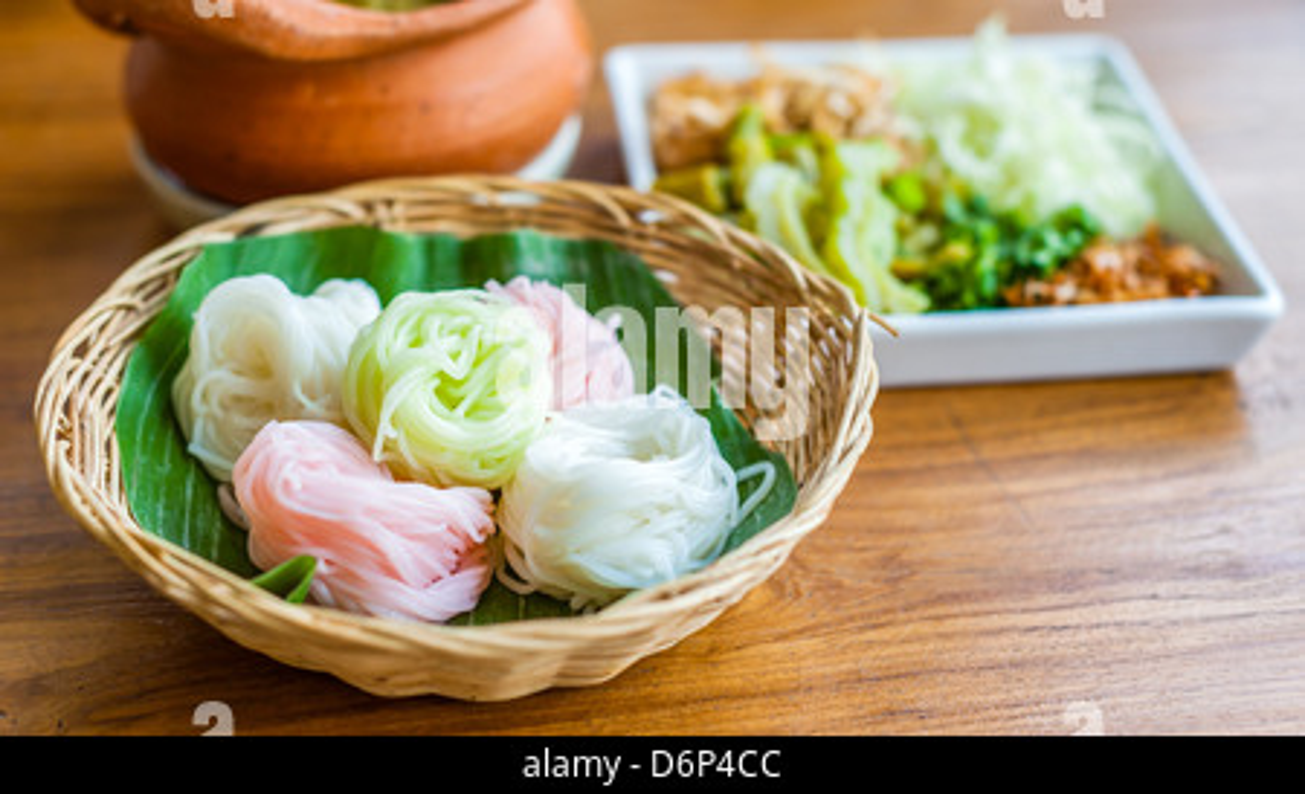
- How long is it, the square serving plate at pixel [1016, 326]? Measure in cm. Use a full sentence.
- The span of the square serving plate at pixel [1016, 326] along its longest direction is 23.7 centimetres.
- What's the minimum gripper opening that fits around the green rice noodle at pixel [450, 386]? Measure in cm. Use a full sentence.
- Measured across, the green rice noodle at pixel [450, 386] comes to 5.7 centimetres.
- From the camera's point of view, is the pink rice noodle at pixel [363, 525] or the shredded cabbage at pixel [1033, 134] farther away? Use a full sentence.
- Of the pair the shredded cabbage at pixel [1033, 134] and the pink rice noodle at pixel [363, 525], the one farther out is the shredded cabbage.
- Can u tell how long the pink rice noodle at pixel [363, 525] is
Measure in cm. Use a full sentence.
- Along its longest axis, the pink rice noodle at pixel [363, 525] measures 7.3 centimetres.
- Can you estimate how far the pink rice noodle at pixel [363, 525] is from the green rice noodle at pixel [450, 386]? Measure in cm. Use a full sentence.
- The segment joining the green rice noodle at pixel [450, 386] and the pink rice noodle at pixel [363, 525] has a length of 5.4 centimetres.
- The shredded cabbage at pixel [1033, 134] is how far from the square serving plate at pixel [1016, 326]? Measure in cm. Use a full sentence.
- The real-world distance between the square serving plate at pixel [1016, 326] and the shredded cabbage at pixel [1033, 134] is approximately 12.8 centimetres.
